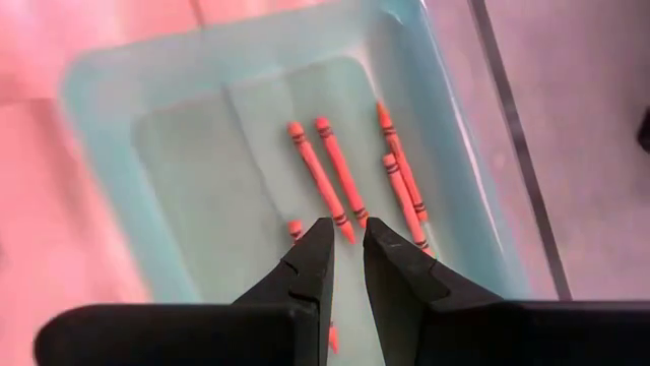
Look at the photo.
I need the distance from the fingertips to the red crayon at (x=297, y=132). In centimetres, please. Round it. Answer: about 12cm
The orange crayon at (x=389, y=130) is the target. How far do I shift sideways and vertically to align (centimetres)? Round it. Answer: right 4cm / up 1cm
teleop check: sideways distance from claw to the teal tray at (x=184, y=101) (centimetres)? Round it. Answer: left 10cm
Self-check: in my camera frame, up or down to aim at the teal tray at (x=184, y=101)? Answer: up
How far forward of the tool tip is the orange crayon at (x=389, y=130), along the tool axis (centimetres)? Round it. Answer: about 14cm
